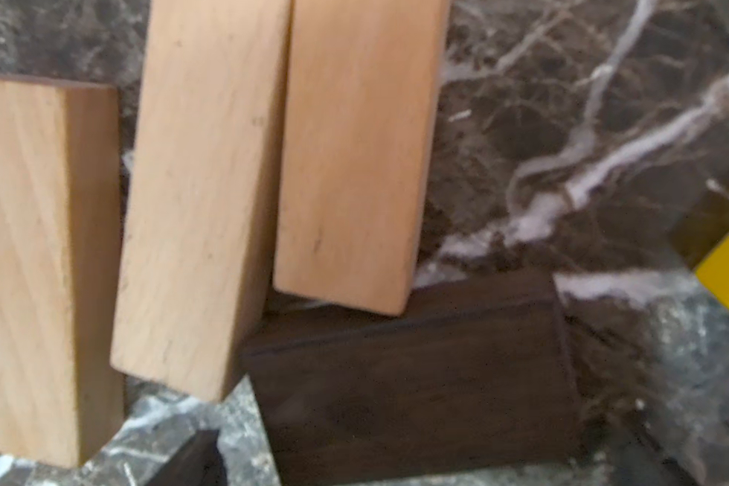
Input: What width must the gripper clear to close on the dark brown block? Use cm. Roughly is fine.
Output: 3
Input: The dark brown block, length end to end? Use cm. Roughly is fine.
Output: 6
